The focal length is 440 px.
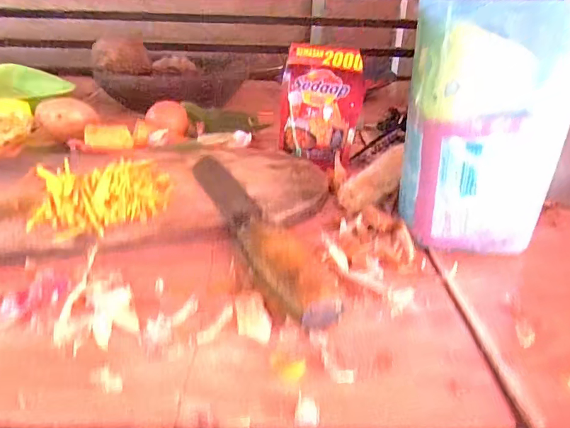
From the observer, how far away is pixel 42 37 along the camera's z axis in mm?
923

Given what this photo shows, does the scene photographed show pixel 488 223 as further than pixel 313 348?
Yes

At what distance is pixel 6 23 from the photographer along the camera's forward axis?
885 millimetres

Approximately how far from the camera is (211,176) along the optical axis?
0.368 metres

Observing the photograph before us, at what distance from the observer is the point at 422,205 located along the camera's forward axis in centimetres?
28.8

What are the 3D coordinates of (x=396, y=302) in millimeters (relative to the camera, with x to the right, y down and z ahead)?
(62, 49, 247)

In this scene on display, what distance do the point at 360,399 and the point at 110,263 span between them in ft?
0.539

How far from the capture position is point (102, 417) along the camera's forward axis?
17.7 cm

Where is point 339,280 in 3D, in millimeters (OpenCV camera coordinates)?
(32, 39, 259)

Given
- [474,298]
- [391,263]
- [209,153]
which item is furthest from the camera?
[209,153]

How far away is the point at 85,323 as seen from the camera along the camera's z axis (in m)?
0.222

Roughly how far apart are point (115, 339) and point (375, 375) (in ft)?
0.408

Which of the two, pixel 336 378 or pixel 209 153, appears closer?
pixel 336 378

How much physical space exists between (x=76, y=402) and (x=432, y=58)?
0.251m

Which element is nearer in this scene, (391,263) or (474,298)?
(474,298)

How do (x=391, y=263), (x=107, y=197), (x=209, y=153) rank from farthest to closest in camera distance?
1. (x=209, y=153)
2. (x=107, y=197)
3. (x=391, y=263)

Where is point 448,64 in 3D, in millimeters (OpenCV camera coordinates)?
(92, -84, 250)

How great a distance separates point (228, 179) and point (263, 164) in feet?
0.169

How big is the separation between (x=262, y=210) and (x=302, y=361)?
13.4 centimetres

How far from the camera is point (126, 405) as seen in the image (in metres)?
0.182

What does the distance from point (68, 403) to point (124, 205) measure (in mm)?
150

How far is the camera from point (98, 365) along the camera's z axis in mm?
200

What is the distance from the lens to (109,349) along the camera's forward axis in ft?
0.687
